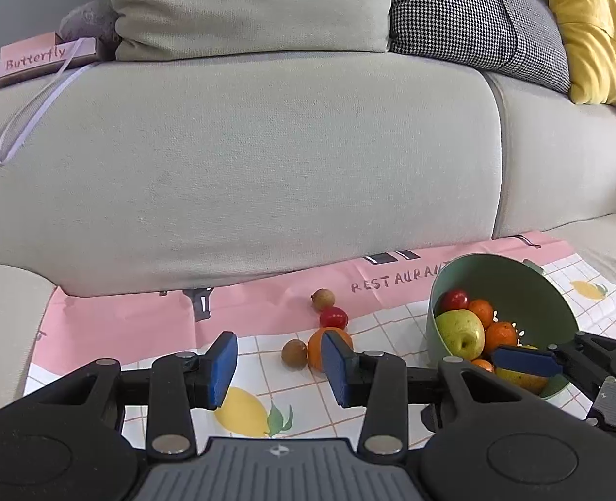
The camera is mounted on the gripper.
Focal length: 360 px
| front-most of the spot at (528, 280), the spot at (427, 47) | spot at (528, 280) |
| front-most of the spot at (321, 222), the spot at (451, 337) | spot at (451, 337) |
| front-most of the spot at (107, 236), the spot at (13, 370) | spot at (13, 370) |
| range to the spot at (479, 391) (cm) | 8.1 |
